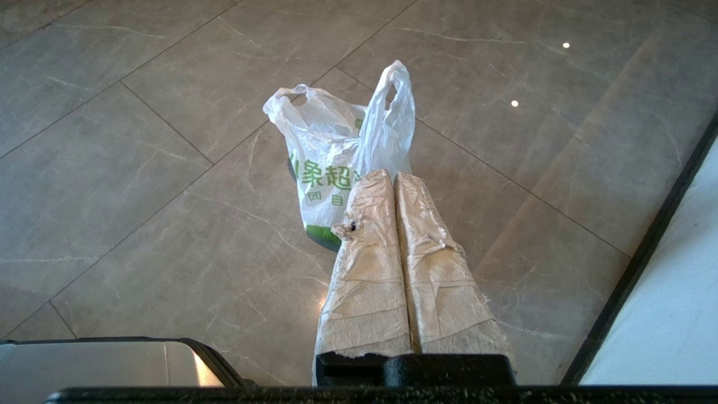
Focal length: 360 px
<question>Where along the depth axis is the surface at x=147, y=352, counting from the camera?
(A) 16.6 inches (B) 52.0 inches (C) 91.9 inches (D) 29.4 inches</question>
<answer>(A)</answer>
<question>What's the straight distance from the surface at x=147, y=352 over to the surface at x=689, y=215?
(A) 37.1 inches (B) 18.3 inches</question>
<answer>(A)</answer>
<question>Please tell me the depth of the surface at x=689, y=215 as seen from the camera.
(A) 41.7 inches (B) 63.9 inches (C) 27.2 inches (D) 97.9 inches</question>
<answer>(C)</answer>
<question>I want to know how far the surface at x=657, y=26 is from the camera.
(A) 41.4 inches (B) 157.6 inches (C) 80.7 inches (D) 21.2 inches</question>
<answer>(A)</answer>
